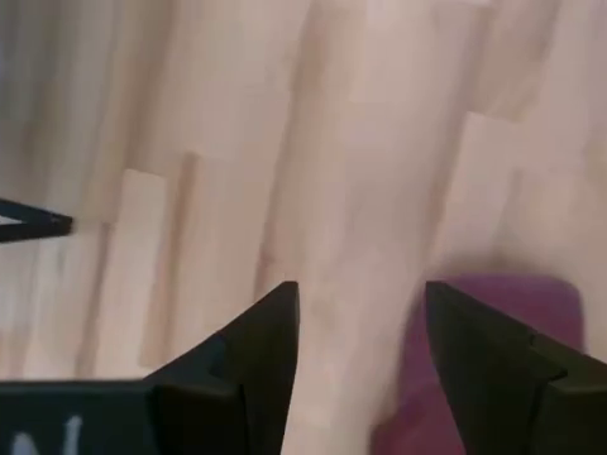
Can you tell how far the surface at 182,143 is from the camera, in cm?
35.7 cm
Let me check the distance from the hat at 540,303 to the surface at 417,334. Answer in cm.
9.5 cm
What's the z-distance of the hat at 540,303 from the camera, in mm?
285 mm
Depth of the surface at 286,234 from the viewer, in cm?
34.9 cm
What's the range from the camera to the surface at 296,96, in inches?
13.3 in
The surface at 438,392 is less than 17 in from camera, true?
yes
